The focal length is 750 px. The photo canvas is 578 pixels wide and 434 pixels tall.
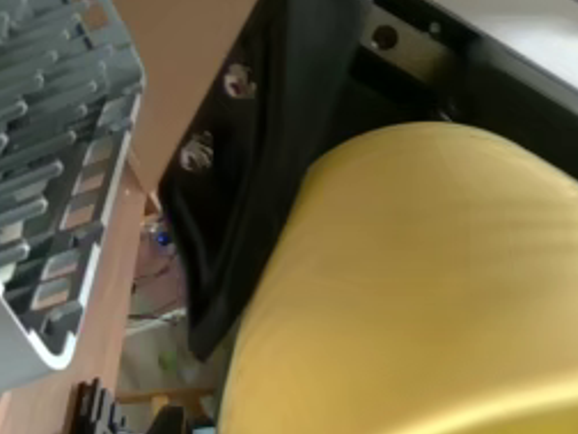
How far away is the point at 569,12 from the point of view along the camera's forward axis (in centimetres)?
15.3

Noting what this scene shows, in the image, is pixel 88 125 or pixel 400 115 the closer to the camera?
pixel 400 115

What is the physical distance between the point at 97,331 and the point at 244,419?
2.146ft

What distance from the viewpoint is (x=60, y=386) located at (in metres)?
0.602

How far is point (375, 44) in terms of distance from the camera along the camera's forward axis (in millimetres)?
161

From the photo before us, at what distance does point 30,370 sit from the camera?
410mm

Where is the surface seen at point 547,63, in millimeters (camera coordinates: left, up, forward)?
(-54, 33, 163)

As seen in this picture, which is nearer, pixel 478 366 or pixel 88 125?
pixel 478 366

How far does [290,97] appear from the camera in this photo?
124mm

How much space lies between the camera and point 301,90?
12.5cm

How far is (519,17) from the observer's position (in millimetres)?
157

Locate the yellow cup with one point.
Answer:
[514,338]

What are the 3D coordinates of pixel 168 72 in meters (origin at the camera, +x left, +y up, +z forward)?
(0.138, 0.164, 0.832)

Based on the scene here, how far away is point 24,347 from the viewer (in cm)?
39.8

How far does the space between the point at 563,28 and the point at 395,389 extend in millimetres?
116

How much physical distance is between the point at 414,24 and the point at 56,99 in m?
0.519

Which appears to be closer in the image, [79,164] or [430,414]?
[430,414]
